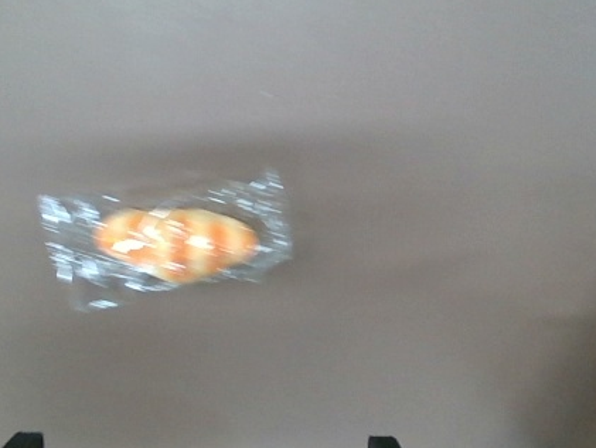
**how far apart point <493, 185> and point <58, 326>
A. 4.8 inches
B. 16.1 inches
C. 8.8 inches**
B

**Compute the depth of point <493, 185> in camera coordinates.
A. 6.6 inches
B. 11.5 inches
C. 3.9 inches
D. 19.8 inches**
D

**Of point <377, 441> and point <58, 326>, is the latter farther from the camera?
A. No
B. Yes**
B

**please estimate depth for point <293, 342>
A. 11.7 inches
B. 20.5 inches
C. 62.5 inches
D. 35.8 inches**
B

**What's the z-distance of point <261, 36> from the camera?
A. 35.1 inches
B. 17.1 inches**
B

